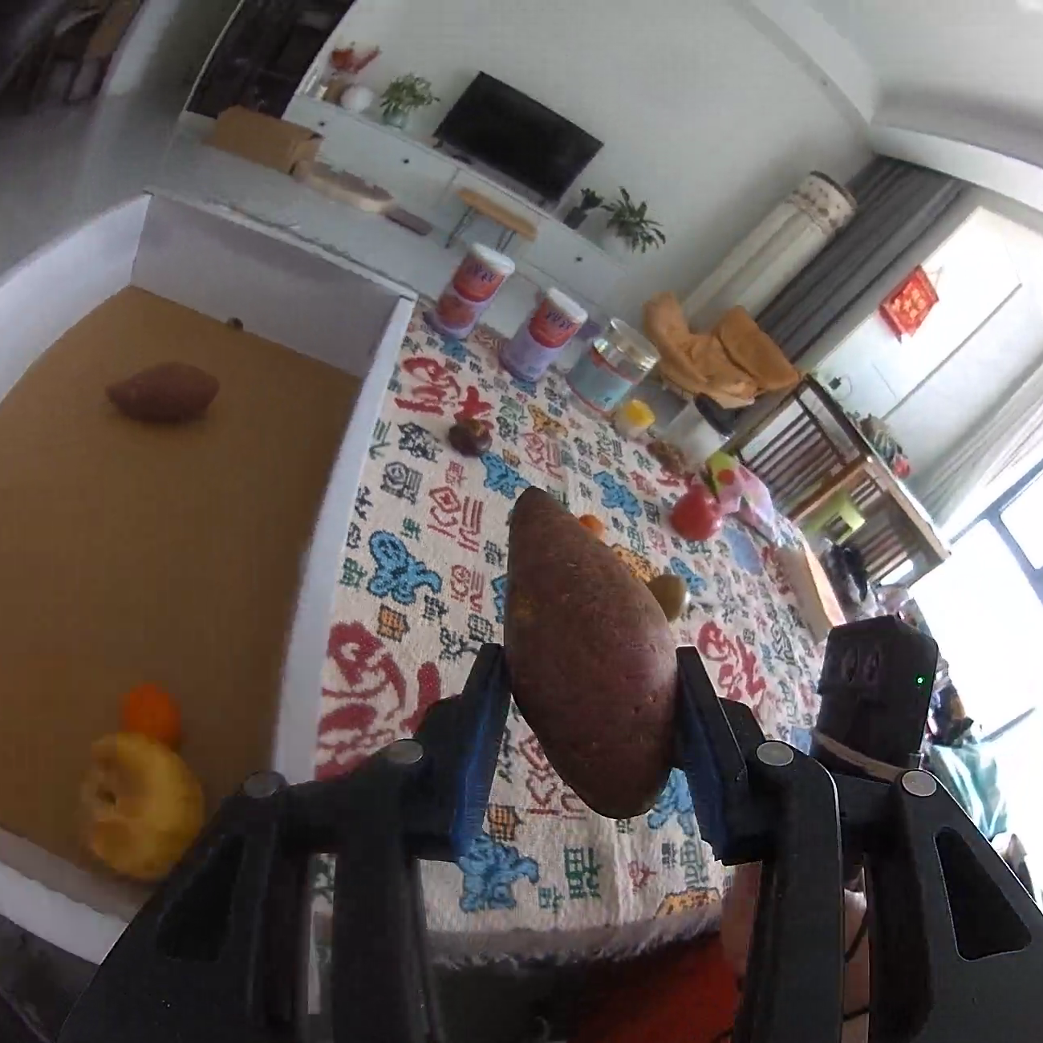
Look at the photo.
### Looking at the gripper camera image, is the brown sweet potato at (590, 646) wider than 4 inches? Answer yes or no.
no

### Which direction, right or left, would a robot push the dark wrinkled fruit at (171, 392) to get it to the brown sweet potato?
right

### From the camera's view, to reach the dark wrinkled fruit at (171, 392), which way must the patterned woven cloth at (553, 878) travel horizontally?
left

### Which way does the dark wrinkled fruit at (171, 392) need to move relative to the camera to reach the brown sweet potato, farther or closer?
closer

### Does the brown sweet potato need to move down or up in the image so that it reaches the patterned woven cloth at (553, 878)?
down

